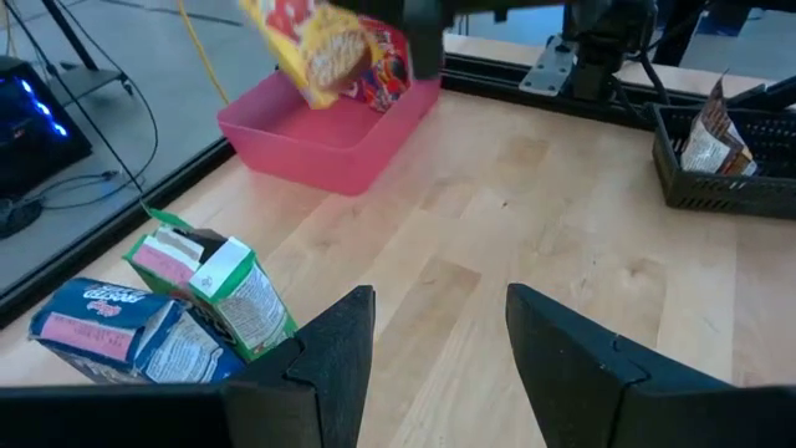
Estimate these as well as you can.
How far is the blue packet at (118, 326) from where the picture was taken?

The camera is 198 millimeters from the blue packet at (118, 326).

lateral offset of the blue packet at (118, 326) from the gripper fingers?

151 millimeters to the left, approximately.

